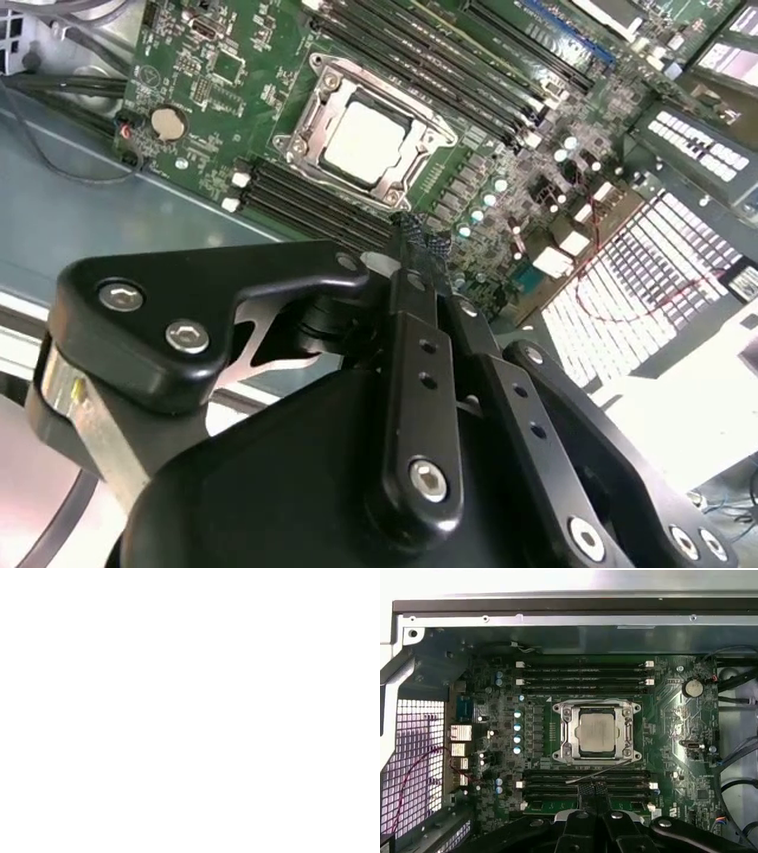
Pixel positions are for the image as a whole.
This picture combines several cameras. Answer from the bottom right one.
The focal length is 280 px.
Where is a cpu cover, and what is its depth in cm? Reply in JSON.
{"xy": [596, 708], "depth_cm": 32.3}
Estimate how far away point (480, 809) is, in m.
0.322
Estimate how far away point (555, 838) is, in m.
0.105
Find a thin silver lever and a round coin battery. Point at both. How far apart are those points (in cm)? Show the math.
Thin silver lever: pixel (596, 774), depth ≈ 31.8 cm
Round coin battery: pixel (694, 687), depth ≈ 32.1 cm
Offset across the image ≈ 15.1 cm
Depth offset = 32.1 − 31.8 = 0.3 cm
Total distance = √(offset across the image² + depth offset²) = √(15.1² + 0.3²) = 15.1 cm
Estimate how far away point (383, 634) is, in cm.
18.4
